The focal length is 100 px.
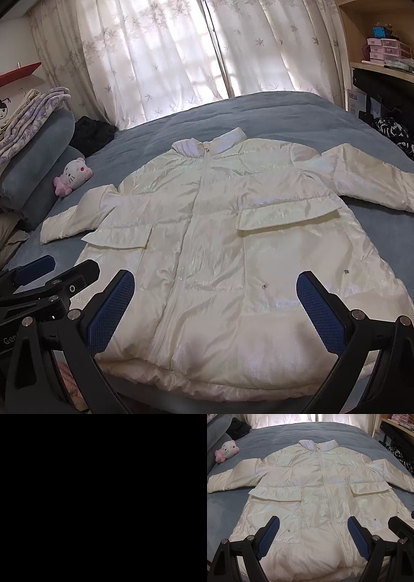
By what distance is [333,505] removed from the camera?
345 millimetres

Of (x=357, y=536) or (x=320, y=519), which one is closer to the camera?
(x=357, y=536)

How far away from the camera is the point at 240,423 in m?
0.998

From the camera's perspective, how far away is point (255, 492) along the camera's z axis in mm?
373

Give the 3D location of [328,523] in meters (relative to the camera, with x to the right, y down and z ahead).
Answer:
(0.053, 0.079, 0.301)

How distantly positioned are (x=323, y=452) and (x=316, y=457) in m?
0.077

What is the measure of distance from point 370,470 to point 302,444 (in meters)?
0.439

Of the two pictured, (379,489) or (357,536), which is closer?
(357,536)

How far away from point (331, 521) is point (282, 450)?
1.663 ft

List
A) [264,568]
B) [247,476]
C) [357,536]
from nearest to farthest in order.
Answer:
[357,536], [264,568], [247,476]

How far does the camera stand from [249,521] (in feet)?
0.987

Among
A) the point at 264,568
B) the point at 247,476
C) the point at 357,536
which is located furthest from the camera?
the point at 247,476

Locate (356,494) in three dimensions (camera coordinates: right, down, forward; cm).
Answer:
(17.9, -1.3, 37.4)

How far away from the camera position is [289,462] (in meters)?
0.512

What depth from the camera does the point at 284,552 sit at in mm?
234

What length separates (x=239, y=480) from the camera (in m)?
0.424

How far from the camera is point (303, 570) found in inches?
7.98

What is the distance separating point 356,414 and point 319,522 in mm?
1817

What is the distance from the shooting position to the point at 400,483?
398 mm

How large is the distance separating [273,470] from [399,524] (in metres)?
0.515

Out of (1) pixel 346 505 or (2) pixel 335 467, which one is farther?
(2) pixel 335 467

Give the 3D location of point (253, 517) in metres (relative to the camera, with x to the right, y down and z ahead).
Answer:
(-0.197, 0.071, 0.312)

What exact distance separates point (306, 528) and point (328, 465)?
33.4 centimetres
